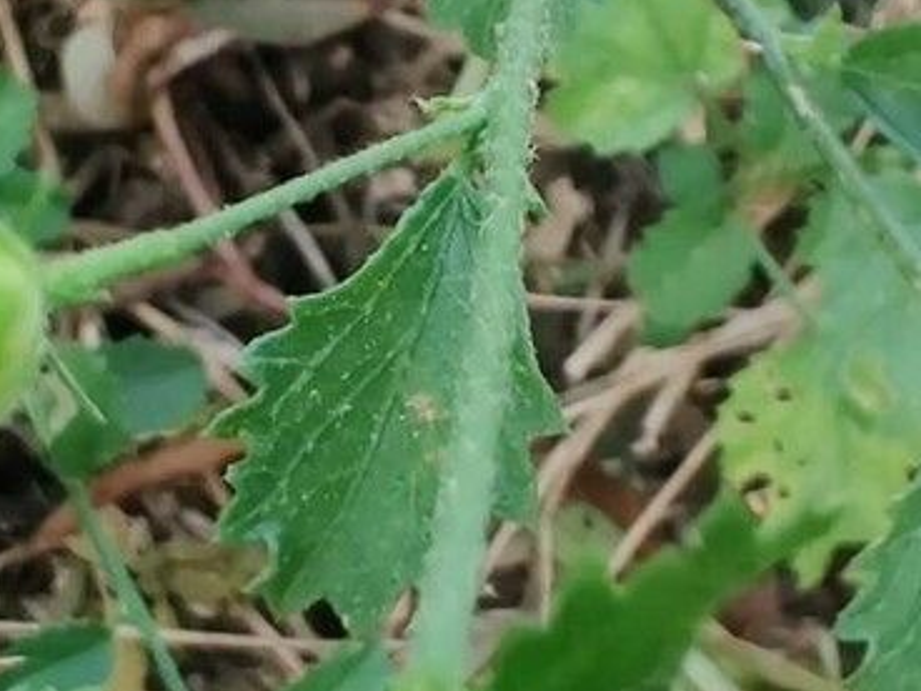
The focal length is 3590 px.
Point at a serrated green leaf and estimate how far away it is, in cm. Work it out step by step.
Location: (369, 419)
Edges: (294, 604), (464, 179)
Apparent size = √((464 − 294)² + (604 − 179)²) = 458 px
Real size ≈ 1.7 cm
Depth = focal length × real size ÷ apparent size = 3590 × 1.7 ÷ 458 = 13.3 cm
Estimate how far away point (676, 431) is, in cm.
18.6
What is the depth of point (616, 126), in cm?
17.6
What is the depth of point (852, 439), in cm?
17.8
